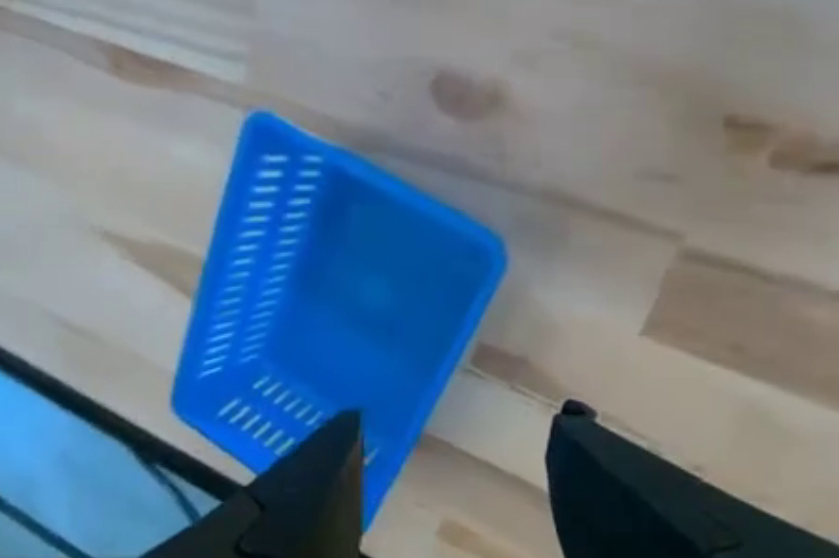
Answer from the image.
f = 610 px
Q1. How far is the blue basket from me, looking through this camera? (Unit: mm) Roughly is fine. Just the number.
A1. 294

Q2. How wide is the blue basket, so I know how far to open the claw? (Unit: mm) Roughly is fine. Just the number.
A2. 114

